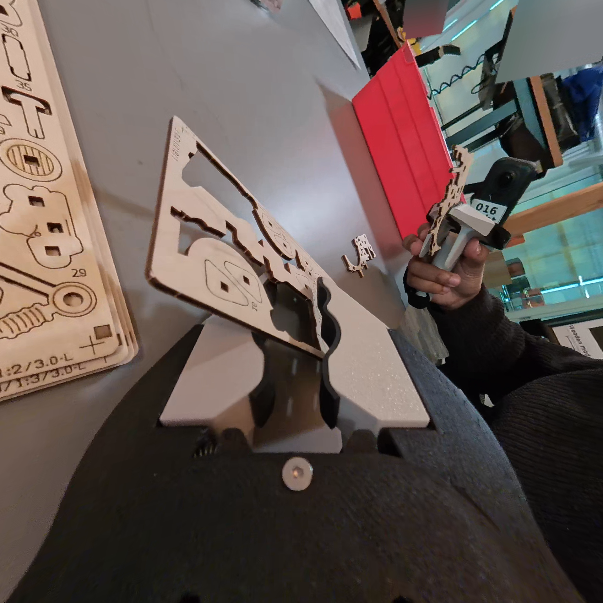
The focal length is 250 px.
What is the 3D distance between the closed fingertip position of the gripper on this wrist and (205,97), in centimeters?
13.7

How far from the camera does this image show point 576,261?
4499 millimetres

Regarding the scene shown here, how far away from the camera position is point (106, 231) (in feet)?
0.336

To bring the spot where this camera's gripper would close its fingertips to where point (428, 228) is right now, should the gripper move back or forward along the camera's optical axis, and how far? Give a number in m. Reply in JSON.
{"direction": "forward", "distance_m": 0.130}

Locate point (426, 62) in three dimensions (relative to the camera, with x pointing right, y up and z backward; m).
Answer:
(1.465, 2.791, -2.960)

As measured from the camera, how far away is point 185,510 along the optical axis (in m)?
0.045

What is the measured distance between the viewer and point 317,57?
36.7cm

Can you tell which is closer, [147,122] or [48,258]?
[48,258]

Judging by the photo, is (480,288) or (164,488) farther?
(480,288)

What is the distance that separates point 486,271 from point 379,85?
4445 millimetres

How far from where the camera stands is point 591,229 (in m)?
4.347

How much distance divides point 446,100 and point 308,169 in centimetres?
591.0

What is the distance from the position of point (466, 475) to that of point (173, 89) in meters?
0.217

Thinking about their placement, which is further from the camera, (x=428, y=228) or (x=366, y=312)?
(x=428, y=228)

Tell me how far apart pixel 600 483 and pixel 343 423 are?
313 mm

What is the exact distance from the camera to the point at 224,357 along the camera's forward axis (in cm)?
8.1

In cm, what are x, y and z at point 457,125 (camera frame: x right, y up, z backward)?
(260.7, 294.2, -422.1)

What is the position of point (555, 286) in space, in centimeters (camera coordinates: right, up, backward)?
(463.4, 26.7, -462.3)

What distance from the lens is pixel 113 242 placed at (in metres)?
0.104

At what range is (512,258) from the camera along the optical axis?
490.6cm

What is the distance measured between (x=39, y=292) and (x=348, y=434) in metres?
0.100

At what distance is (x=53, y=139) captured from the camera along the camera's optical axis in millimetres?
87

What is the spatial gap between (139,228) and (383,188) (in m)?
0.438

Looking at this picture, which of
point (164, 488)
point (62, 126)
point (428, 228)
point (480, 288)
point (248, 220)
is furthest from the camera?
point (480, 288)

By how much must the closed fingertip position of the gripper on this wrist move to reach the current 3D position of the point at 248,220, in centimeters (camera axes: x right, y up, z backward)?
(-3.5, 3.9, -1.4)

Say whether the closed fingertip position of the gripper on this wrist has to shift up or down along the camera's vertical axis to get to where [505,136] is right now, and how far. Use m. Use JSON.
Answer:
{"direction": "up", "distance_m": 1.256}

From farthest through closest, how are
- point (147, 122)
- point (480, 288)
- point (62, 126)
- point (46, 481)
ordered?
point (480, 288) → point (147, 122) → point (62, 126) → point (46, 481)
